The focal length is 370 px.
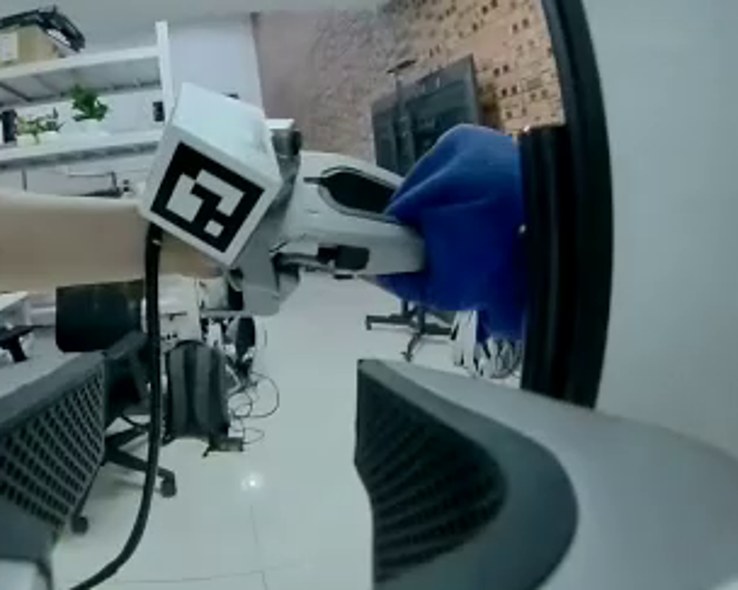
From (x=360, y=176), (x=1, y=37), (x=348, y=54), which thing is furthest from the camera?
(x=348, y=54)

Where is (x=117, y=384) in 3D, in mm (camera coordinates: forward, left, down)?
(1130, 846, 370)

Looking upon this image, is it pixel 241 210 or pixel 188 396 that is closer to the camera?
pixel 241 210

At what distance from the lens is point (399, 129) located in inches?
99.19

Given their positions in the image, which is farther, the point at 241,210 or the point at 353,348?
the point at 353,348

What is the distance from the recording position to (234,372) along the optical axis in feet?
6.751

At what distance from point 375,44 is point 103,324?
9.947ft

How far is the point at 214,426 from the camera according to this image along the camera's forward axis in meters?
1.669

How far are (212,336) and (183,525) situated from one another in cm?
103.9

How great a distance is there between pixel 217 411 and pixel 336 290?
2287 mm

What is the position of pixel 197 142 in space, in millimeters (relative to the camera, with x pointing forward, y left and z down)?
(164, 85, -78)

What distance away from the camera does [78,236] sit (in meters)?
0.210

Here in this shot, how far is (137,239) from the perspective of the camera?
0.232m

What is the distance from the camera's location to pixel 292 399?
6.580 ft

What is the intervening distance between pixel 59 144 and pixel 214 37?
176.81 inches

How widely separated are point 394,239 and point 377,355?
226.2cm

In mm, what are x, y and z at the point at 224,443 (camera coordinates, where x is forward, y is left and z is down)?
(1617, 605, 703)

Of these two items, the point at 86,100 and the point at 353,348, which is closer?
the point at 86,100

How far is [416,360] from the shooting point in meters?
2.364

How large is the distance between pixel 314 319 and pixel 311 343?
1.500ft

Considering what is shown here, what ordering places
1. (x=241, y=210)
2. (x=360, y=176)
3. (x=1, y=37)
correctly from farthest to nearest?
(x=1, y=37) > (x=360, y=176) > (x=241, y=210)

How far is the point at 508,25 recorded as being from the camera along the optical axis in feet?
5.663

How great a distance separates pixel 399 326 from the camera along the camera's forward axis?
2866mm
